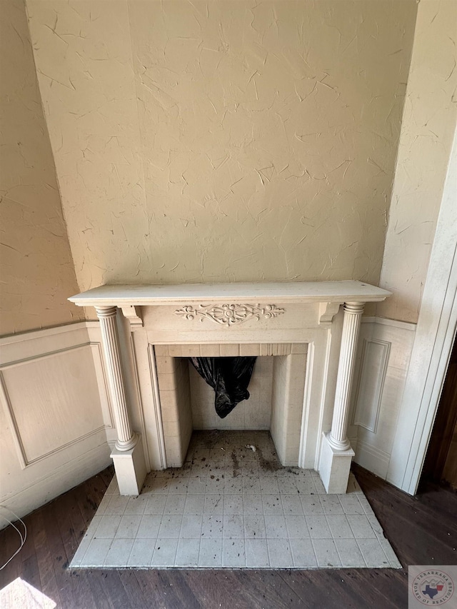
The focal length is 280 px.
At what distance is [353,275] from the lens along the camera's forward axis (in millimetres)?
1701

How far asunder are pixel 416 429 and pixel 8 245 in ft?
8.53

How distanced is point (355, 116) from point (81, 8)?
147cm

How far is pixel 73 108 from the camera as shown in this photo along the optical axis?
148 cm

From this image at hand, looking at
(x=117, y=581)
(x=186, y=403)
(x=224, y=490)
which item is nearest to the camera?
(x=117, y=581)

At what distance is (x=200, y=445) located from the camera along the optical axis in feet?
7.46

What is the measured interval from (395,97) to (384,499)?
2.37 m

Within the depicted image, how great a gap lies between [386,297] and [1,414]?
227 centimetres

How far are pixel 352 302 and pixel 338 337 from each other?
0.28m

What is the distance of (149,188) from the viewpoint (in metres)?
1.55

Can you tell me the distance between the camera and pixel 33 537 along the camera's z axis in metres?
1.61

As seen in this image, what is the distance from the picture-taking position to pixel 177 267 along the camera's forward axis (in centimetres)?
167

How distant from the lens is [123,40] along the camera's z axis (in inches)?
54.6

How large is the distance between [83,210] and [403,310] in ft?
6.55

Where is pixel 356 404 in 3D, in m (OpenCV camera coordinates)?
(0.89, 0.70, 1.93)

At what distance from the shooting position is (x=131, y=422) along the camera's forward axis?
190cm

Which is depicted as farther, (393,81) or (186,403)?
(186,403)

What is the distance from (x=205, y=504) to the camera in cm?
176

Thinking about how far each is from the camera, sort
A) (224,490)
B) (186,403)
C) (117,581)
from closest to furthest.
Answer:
(117,581) < (224,490) < (186,403)

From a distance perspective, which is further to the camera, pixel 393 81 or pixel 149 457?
pixel 149 457

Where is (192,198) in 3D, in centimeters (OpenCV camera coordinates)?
(-20, -60, 156)

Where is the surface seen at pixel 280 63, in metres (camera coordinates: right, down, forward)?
(0.27, -1.22, 1.40)

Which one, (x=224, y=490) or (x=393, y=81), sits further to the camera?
(x=224, y=490)
